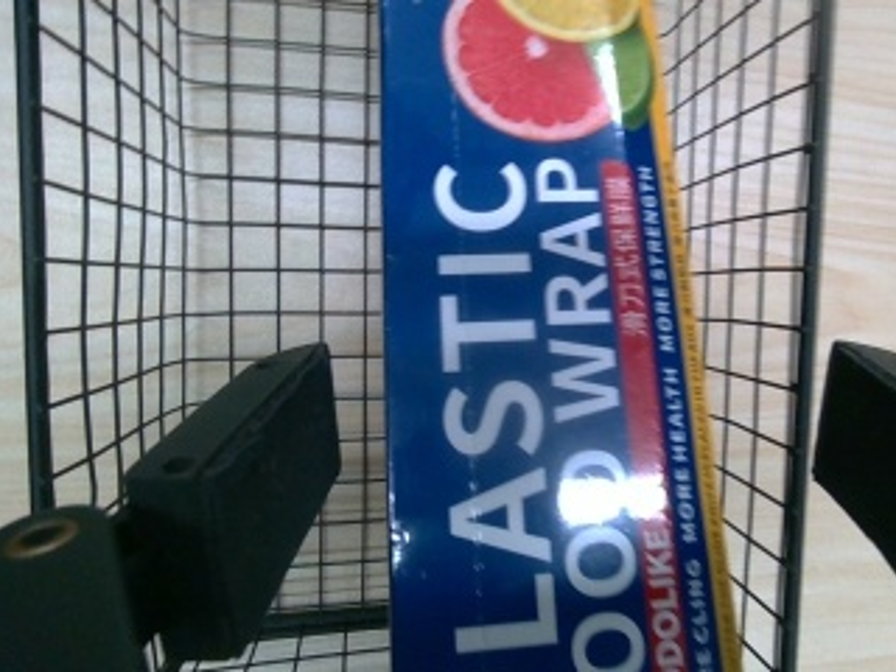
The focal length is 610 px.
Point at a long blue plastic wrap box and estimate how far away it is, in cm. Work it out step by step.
Location: (541, 348)
Endpoints: (383, 341), (700, 331)
Span in the image = √((700 - 383)² + (341 - 331)²) = 317 px
Actual span ≈ 4.8 cm
Distance = focal length · actual span / span in the image = 610 · 4.8 / 317 = 9.2 cm
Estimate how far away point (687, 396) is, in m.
0.09
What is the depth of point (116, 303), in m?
0.13
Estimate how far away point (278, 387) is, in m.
0.08
